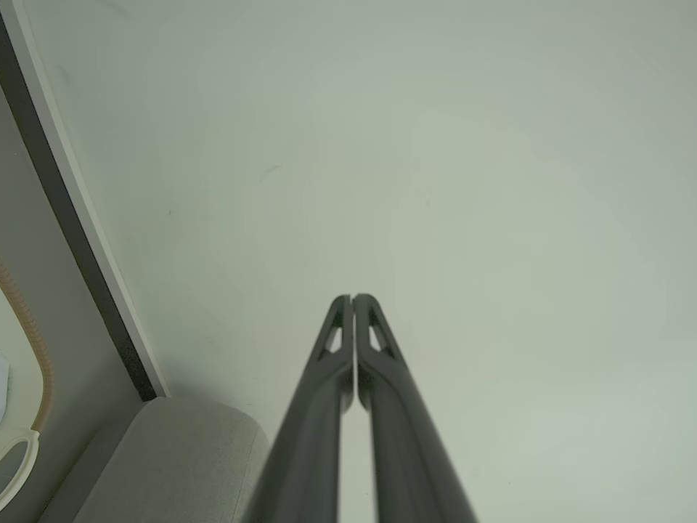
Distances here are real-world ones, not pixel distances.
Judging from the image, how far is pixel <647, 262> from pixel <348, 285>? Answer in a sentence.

From pixel <647, 262> to pixel <348, 285> it is 20.8 inches.

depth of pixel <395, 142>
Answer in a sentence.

Along the camera's viewing axis, pixel <395, 142> is 20.5 inches out.

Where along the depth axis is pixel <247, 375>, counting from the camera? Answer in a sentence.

The camera sees pixel <247, 375> at a depth of 30.7 inches.

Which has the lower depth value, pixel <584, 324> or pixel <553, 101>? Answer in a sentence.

Of pixel <584, 324> and pixel <553, 101>, nearest the camera position is pixel <553, 101>.

